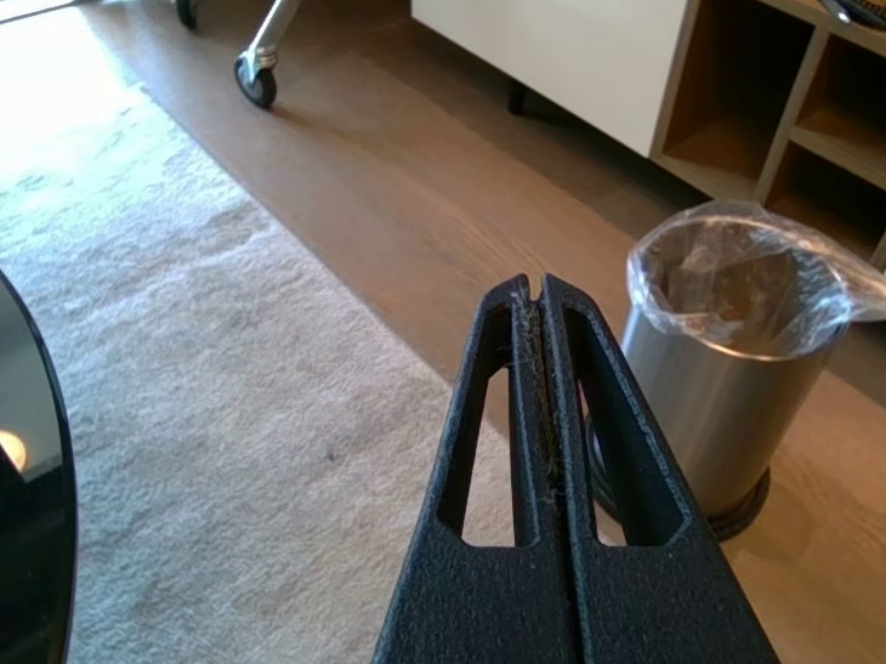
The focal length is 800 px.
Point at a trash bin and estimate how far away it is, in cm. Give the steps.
Position in the image: (749, 289)
Edges: (628, 258), (802, 399)
Size in the image = √((802 − 628)² + (399 − 258)²) = 224 px
True size ≈ 20.7 cm
Distance = focal length × true size ÷ size in the image = 800 × 20.7 ÷ 224 = 73.9 cm
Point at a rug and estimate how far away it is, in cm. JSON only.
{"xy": [257, 404], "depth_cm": 100.6}
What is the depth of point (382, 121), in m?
1.473
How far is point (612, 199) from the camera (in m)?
1.347
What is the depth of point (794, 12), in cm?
92.7
